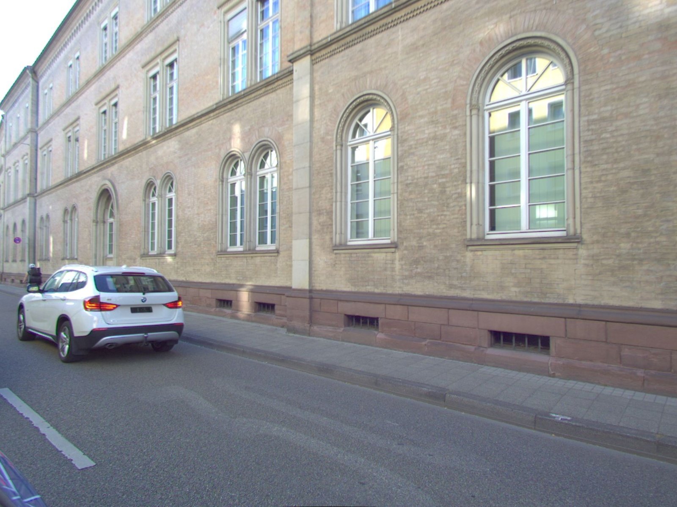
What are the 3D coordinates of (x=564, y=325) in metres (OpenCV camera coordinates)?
(2.91, 0.91, 5.50)

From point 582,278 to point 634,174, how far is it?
134cm

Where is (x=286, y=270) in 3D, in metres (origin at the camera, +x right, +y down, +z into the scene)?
(-1.22, 0.38, 9.90)

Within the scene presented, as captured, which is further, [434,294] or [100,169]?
[100,169]

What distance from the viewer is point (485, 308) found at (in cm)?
621

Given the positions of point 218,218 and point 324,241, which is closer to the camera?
point 324,241

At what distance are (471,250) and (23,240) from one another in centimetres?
3279

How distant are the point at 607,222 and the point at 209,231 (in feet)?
32.8

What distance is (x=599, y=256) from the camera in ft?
17.5

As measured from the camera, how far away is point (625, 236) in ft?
16.9

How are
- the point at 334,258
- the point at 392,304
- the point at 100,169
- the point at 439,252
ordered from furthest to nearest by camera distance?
1. the point at 100,169
2. the point at 334,258
3. the point at 392,304
4. the point at 439,252

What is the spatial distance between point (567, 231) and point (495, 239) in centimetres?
91

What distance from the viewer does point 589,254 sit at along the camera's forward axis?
5402 millimetres

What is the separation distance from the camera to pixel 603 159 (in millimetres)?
5303

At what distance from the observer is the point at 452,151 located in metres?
6.71

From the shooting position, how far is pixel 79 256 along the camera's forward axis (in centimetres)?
2072

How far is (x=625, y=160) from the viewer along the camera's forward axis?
5137 millimetres

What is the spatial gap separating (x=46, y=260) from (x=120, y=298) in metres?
24.7

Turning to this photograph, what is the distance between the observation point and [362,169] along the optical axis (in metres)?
8.85

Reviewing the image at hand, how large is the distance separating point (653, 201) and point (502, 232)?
6.21ft

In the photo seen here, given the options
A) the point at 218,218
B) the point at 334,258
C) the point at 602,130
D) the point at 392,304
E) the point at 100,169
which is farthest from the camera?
the point at 100,169

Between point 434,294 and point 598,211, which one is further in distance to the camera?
point 434,294

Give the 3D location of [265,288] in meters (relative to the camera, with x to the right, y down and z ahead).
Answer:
(-1.82, 0.85, 10.43)
